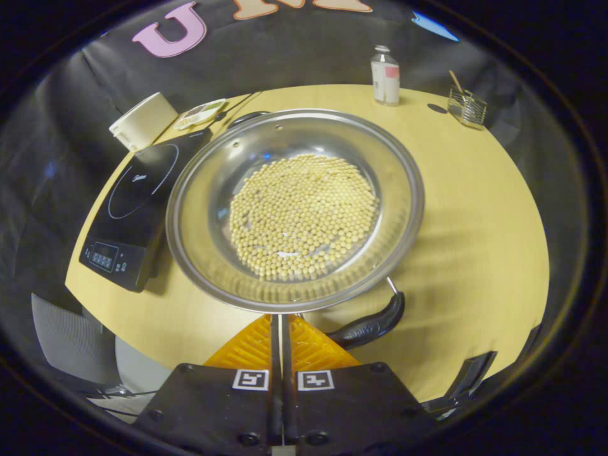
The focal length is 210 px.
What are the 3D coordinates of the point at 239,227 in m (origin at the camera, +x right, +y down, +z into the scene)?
(-0.079, -0.002, 0.242)

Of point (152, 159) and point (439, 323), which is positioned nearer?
point (439, 323)

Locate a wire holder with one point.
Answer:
(467, 106)

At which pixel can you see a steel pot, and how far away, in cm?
(293, 209), 24.3 cm

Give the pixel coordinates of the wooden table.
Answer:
[477,209]

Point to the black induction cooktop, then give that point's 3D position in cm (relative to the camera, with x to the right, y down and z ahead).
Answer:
(135, 202), at (-27.5, -5.0, 24.9)

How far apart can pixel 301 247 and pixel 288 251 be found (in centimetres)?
1.5

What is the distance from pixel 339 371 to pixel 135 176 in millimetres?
454

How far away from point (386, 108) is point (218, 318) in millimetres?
554

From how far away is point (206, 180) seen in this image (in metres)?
0.236

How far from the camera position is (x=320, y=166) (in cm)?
26.1

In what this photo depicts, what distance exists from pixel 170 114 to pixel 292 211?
69.8cm

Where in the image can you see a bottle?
[386, 76]

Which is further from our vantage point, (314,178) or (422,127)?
(422,127)

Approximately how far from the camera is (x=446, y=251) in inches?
8.17

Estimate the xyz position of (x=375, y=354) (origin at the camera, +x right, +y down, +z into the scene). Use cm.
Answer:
(8.0, 14.8, 16.5)

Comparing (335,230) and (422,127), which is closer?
(335,230)

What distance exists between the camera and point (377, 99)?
0.374 metres

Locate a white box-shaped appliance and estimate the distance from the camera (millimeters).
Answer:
(141,120), 393 millimeters

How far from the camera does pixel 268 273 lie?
20.7cm

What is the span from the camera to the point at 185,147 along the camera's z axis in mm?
310

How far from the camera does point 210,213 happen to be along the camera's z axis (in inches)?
9.33

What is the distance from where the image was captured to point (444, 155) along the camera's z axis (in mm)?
280
